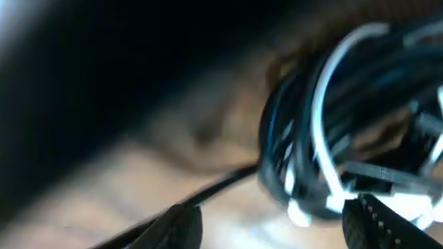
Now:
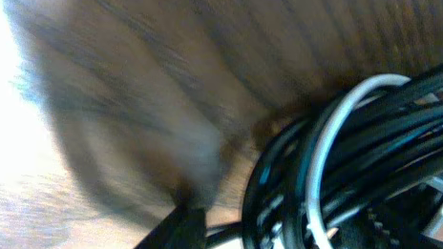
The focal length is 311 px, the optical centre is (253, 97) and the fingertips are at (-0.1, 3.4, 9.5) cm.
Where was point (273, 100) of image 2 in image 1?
[281, 48]
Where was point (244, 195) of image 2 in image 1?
[258, 134]
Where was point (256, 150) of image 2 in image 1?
[267, 90]
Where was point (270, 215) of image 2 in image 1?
[282, 142]
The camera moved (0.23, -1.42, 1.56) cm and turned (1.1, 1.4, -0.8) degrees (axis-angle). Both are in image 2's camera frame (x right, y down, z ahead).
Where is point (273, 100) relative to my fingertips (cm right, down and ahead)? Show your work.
Match in image 1: (281, 48)
Lens distortion: small
Without the rotation = (281, 48) rotated by (-1.1, -1.4, 0.8) degrees = (274, 55)
Parallax in y = 55 - 100 = -45 px
Pixels from centre = 55 - 97 = -42 px
Depth = (focal length · move down - pixels from centre · move ahead) / parallax = (311 · (-1.42) - (-42) · 1.56) / (-45) = (-441.62 - (-65.52)) / (-45) = -376.1 / (-45) = 8.4 cm
Right of the camera = (x - centre x) · depth / focal length = (273 - 253) · 8.4 / 311 = 0.5 cm
Down from the camera = (y - centre y) · depth / focal length = (100 - 97) · 8.4 / 311 = 0.1 cm
From the fingertips = (right, down, depth) - fingertips = (0.5, 0.1, 8.4) - (-0.1, 3.4, 9.5) = (0.6, -3.3, -1.1) cm
Is that point where the fingertips would close? no
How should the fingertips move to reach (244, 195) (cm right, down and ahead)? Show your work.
Match in image 1: (258, 134)
Lens distortion: small
Without the rotation = (258, 134) rotated by (-1.1, -1.4, 0.8) degrees = (250, 140)
Parallax in y = 140 - 195 = -55 px
Pixels from centre = 140 - 97 = 43 px
Depth = (focal length · move down - pixels from centre · move ahead) / parallax = (311 · (-1.42) - 43 · 1.56) / (-55) = (-441.62 - 67.08) / (-55) = -508.7 / (-55) = 9.2 cm
Right of the camera = (x - centre x) · depth / focal length = (244 - 253) · 9.2 / 311 = -0.3 cm
Down from the camera = (y - centre y) · depth / focal length = (195 - 97) · 9.2 / 311 = 2.9 cm
From the fingertips = (right, down, depth) - fingertips = (-0.3, 2.9, 9.2) - (-0.1, 3.4, 9.5) = (-0.2, -0.5, -0.3) cm
Is that point where the fingertips would close? yes
